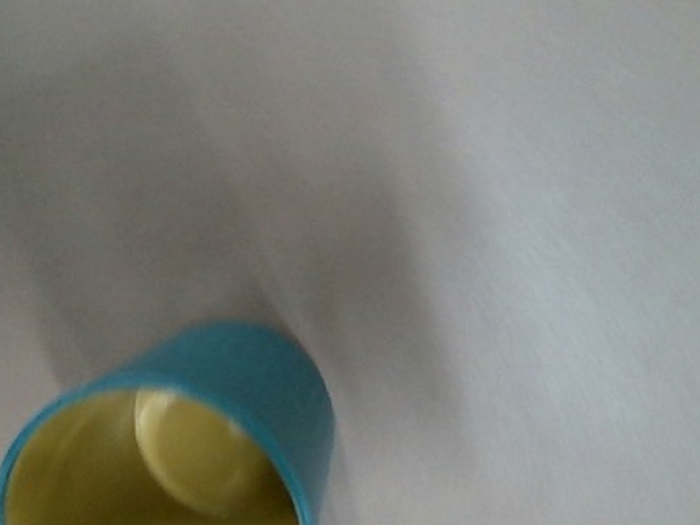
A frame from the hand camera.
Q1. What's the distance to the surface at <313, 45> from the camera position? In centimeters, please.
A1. 25.0 cm.

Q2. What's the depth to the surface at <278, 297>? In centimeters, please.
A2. 25.7 cm.

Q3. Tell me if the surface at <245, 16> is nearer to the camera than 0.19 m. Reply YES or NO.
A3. NO.

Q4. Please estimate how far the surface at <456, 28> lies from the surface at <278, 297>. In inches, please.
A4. 4.0 in.

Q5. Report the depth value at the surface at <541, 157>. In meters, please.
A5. 0.248 m.

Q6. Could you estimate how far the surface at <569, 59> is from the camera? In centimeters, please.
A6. 24.5 cm.

